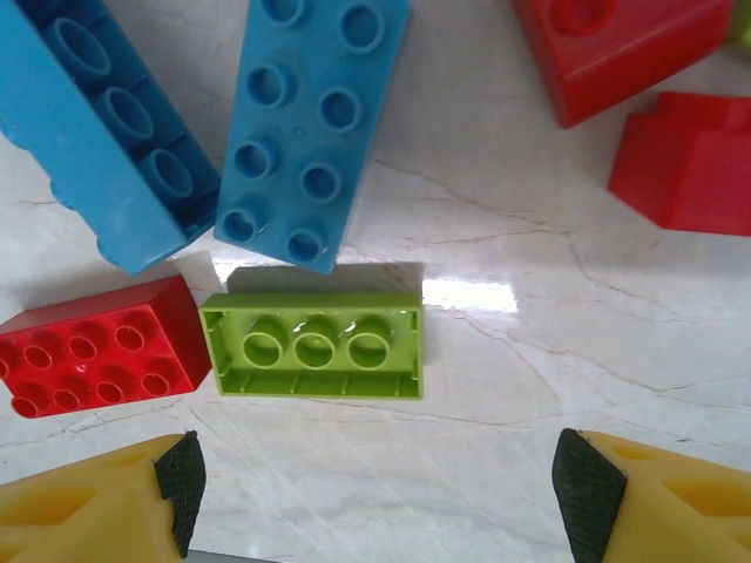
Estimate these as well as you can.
Reading across the image the way English is read, which one comes later, the lime green lego at column 277, row 345 or the blue rectangular plastic brick at column 85, row 106?
The lime green lego

Which way, right or left in the camera's view, would the blue rectangular plastic brick at column 85, row 106 move if kicked on the side turned away from the lime green lego at column 277, row 345?
Right

If an ultrasonic sensor beside the lens pinged both, which echo would return last: the lime green lego at column 277, row 345 or the blue rectangular plastic brick at column 85, row 106?
The lime green lego

If this photo were converted to a disparity image with closer points shown lighter, which would be lighter, the blue rectangular plastic brick at column 85, row 106 or the lime green lego at column 277, row 345?
The blue rectangular plastic brick

